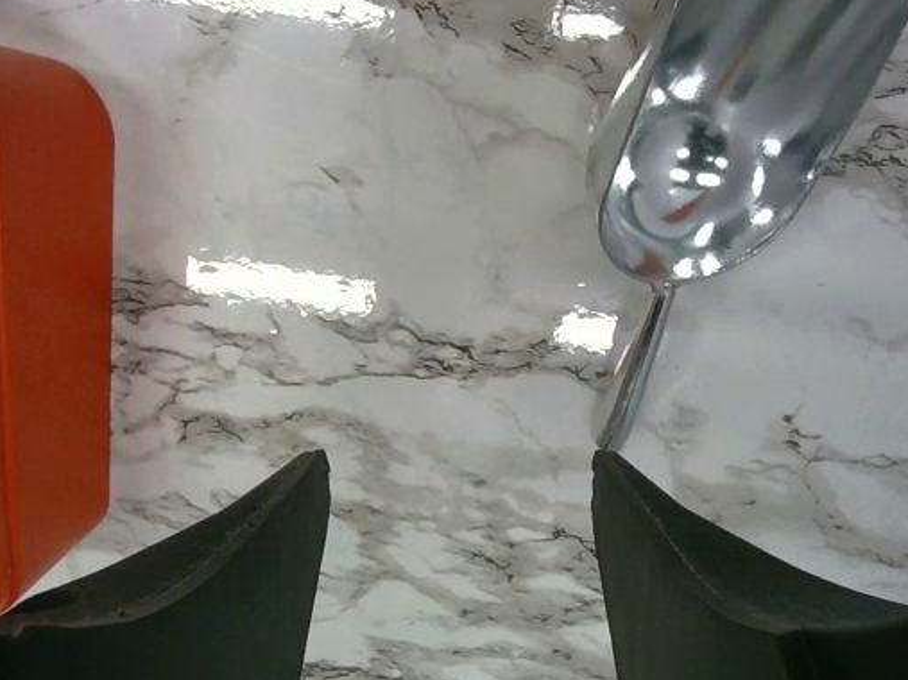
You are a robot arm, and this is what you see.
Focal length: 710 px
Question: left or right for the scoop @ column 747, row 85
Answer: Right.

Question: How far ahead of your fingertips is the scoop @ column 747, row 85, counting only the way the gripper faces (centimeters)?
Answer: 8.3 cm.

